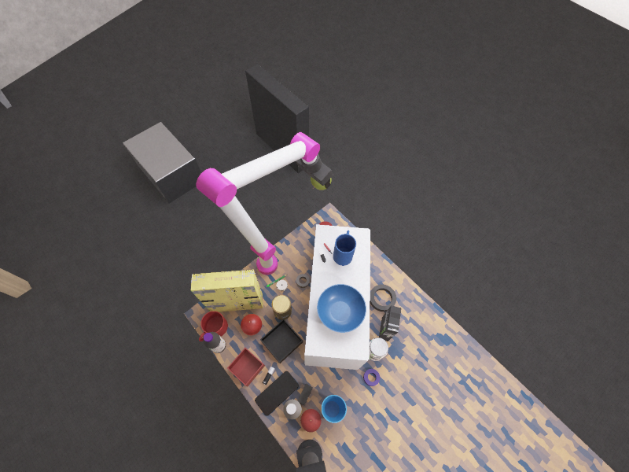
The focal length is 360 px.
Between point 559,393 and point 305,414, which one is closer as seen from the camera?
point 305,414

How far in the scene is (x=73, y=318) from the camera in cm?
216.3

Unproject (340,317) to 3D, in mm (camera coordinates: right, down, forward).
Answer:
(86, 274, 1195)

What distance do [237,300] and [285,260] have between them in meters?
0.304

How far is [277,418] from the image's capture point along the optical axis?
1286mm

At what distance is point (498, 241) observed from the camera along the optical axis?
8.061 feet

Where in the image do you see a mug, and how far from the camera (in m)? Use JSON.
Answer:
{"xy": [346, 246], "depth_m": 1.297}

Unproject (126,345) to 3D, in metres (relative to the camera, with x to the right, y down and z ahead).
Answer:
(-1.111, 0.647, 2.096)

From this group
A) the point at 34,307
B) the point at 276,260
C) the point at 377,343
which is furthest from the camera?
the point at 34,307

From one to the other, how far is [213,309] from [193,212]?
4.162ft

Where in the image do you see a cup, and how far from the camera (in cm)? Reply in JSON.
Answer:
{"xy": [333, 408], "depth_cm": 130.1}

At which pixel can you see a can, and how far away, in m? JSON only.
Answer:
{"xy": [281, 307], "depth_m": 1.360}

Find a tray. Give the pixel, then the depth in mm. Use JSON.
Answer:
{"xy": [246, 366], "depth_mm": 1361}

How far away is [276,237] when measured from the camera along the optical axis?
8.003 ft

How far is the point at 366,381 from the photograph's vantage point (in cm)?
133.0

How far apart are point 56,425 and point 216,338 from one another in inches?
53.88

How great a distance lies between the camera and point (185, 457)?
185.0 centimetres

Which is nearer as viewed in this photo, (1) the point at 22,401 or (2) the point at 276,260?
(2) the point at 276,260

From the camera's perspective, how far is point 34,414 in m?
1.924

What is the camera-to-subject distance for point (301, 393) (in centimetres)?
129.5

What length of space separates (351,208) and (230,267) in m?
0.940
